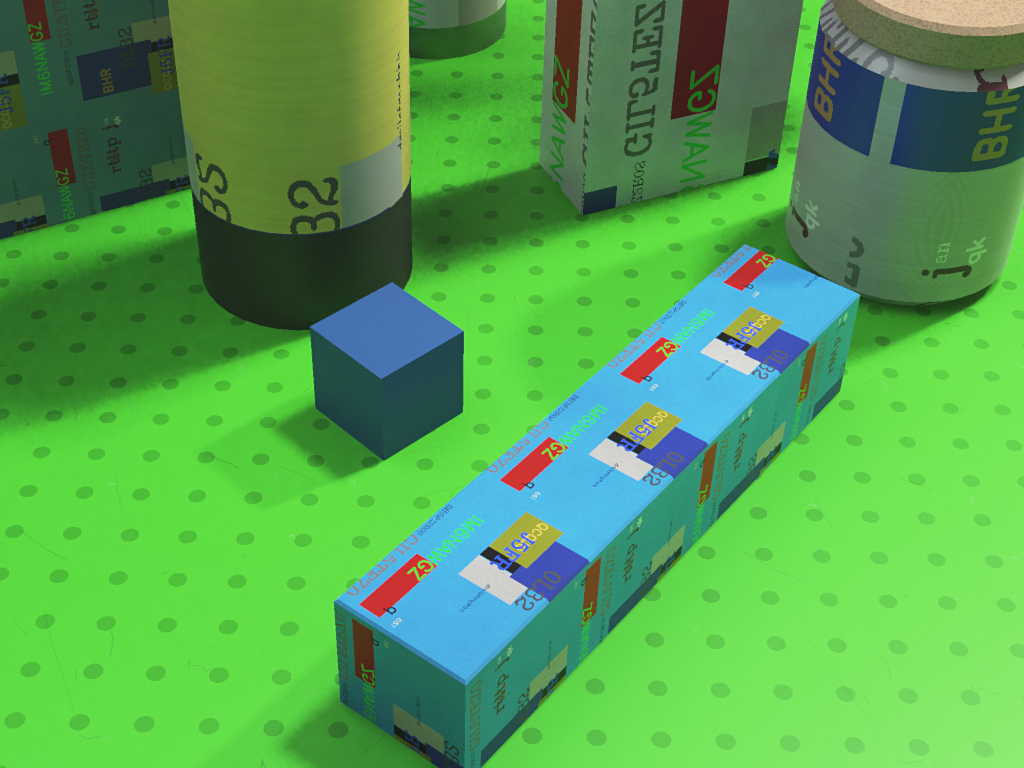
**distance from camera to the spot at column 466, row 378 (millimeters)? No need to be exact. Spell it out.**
five hundred forty-three millimetres

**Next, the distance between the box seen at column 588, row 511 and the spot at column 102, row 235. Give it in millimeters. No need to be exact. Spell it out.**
two hundred fifty-two millimetres

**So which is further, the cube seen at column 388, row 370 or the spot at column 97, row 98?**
the spot at column 97, row 98

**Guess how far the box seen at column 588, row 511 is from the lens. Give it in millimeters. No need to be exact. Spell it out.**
four hundred thirty-eight millimetres

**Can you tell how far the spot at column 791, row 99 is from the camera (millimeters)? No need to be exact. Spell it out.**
six hundred eighty-five millimetres

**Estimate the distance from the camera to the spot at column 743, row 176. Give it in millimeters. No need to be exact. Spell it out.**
six hundred forty millimetres

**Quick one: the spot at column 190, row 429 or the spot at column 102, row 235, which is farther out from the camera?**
the spot at column 102, row 235

